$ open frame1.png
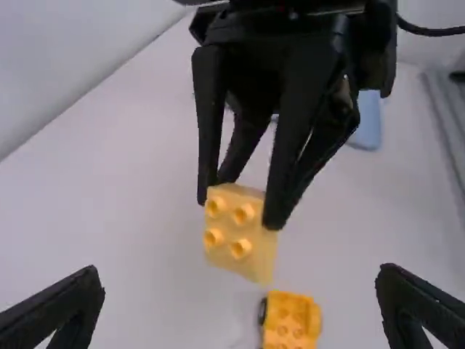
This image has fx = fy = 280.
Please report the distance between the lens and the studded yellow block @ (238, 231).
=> 13.1 cm
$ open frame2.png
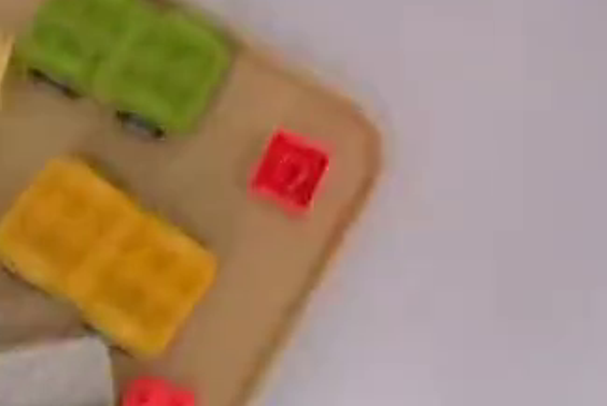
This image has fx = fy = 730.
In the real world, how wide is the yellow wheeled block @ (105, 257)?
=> 5.4 cm
